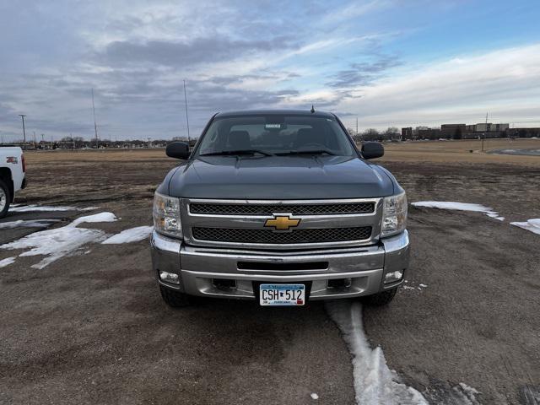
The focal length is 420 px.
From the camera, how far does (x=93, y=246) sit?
5973 millimetres

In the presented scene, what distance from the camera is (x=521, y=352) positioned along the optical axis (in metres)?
3.10

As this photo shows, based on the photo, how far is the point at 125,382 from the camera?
8.97 ft

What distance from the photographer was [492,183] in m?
13.6

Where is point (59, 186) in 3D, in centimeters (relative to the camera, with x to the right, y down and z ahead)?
(-708, -55, 1400)

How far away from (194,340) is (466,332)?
2.21m

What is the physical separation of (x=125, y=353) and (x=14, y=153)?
7106 mm

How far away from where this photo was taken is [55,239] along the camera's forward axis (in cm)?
632

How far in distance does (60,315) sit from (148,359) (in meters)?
1.26

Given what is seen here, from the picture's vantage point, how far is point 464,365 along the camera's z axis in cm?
292

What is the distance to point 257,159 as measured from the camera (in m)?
3.91

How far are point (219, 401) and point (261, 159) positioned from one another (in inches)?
85.2

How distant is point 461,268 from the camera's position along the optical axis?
5.00m

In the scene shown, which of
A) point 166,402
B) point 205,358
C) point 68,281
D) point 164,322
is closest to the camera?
point 166,402

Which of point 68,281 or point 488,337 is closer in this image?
point 488,337

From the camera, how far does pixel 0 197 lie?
26.7 feet

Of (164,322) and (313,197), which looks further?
(164,322)

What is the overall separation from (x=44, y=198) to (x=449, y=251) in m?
9.82

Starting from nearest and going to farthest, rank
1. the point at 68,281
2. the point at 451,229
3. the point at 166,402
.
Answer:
the point at 166,402, the point at 68,281, the point at 451,229

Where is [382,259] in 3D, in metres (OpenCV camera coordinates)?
(0.84, 0.43, 3.11)

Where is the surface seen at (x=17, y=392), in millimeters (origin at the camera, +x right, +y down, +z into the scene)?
(-1595, 1201, 2629)

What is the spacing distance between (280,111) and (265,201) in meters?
2.44

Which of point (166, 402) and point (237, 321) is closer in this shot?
point (166, 402)
